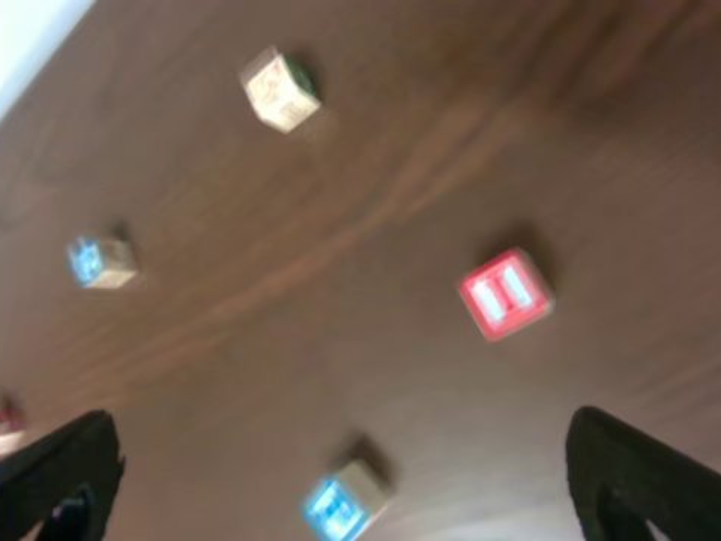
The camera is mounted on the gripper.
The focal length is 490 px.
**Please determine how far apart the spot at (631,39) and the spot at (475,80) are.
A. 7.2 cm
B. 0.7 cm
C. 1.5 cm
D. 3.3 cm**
A

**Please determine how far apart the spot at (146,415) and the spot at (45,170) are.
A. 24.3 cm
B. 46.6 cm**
A

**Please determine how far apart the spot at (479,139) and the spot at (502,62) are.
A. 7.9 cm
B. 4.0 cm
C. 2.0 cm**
B

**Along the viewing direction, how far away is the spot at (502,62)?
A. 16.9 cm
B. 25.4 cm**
B

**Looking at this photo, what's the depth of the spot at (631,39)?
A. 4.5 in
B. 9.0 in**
B

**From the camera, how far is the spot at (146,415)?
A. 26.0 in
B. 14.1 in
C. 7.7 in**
B

